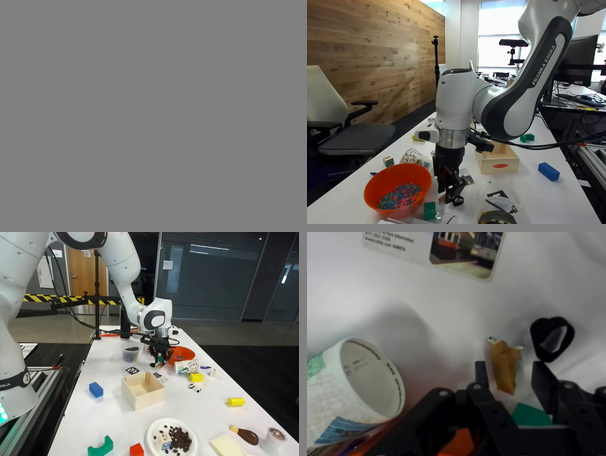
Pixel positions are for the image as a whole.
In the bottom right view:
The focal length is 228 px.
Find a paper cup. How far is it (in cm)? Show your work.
Position in the image: (330, 390)
Edges: (307, 360), (346, 440)
Size in the image = sqrt((346 - 307)**2 + (440 - 360)**2) = 89 px
True size ~ 5.4 cm
Distance from the camera = focal length * true size / size in the image = 228 * 5.4 / 89 = 13.8 cm
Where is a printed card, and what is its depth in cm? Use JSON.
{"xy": [467, 250], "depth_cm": 14.7}
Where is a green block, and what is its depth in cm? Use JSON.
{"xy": [531, 415], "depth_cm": 18.8}
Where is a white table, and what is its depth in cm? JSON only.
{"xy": [442, 310], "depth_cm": 16.4}
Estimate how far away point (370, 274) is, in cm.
15.5
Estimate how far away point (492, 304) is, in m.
0.161
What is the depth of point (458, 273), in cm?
15.3
